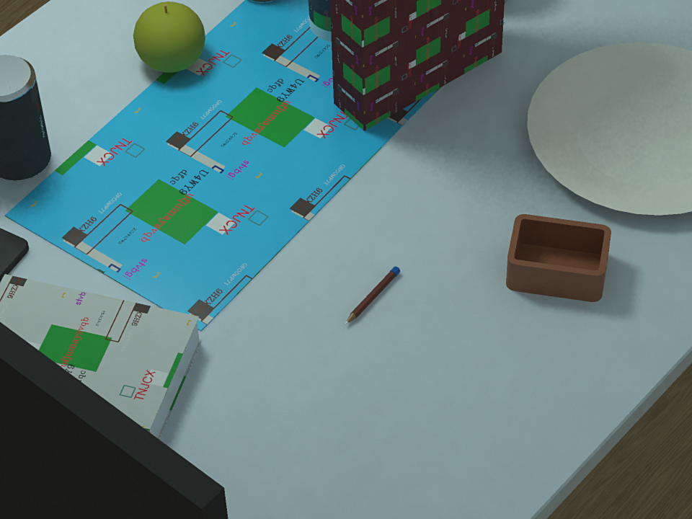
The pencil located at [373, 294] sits 1.9 metres from the camera.
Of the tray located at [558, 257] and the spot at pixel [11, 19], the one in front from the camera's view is the tray located at [558, 257].
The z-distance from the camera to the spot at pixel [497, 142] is 2.0 metres.
